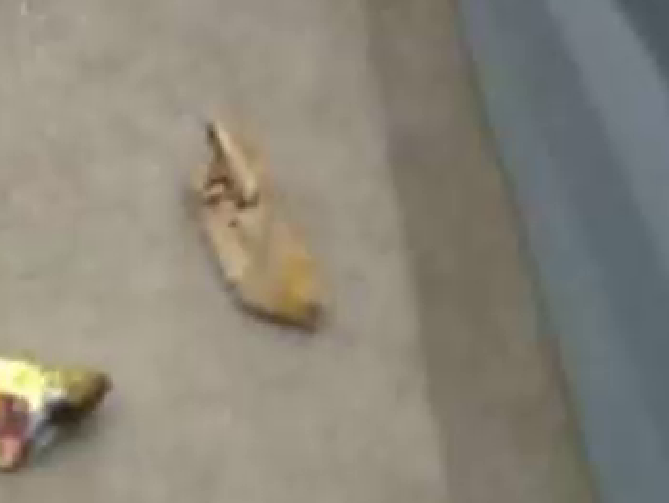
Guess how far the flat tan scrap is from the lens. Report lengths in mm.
804 millimeters
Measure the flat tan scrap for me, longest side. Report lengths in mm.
163 millimeters
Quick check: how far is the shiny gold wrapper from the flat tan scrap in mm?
237 millimeters
